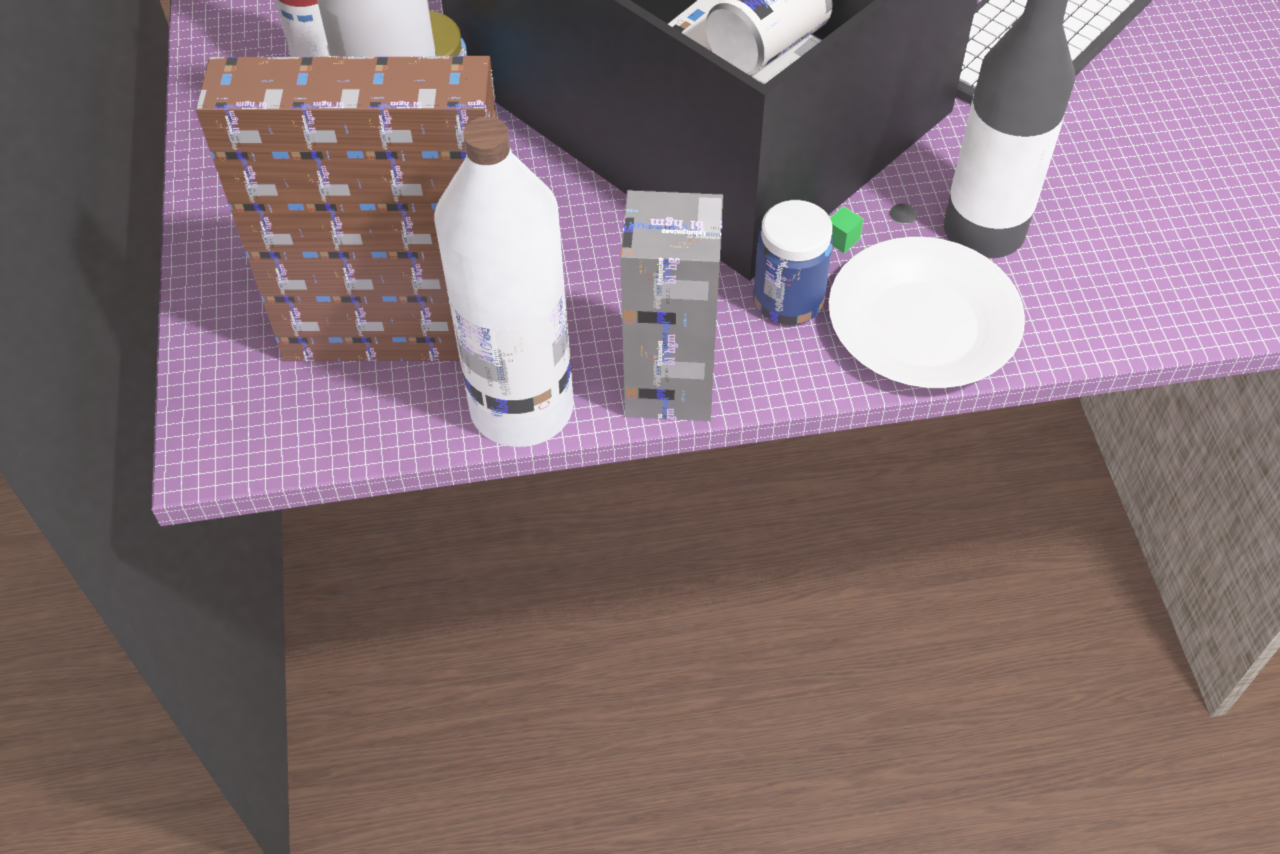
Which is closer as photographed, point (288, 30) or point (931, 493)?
point (288, 30)

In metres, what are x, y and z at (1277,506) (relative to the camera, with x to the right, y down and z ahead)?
(0.754, 0.094, 1.698)

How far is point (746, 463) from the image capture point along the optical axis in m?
2.186

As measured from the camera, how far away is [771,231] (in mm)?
1188

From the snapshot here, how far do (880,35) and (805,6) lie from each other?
19.7 cm

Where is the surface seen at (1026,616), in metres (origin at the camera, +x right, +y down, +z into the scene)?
(0.548, 0.269, 2.035)

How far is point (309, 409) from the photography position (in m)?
1.212

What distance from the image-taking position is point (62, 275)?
1224 mm

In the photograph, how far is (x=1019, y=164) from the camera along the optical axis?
120.3 cm

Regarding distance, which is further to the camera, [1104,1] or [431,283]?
[1104,1]

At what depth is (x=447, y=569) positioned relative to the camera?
2.086 m

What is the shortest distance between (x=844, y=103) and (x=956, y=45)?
0.573ft

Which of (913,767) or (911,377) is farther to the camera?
(913,767)

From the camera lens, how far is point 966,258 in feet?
4.186

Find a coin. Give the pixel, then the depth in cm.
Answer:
(903,214), 133.0 cm

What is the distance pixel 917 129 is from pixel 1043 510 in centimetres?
92.8

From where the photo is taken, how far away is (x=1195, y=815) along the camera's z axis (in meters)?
1.870

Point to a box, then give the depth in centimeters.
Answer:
(345, 193), 107.0 centimeters

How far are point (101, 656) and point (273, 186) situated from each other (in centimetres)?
117.6
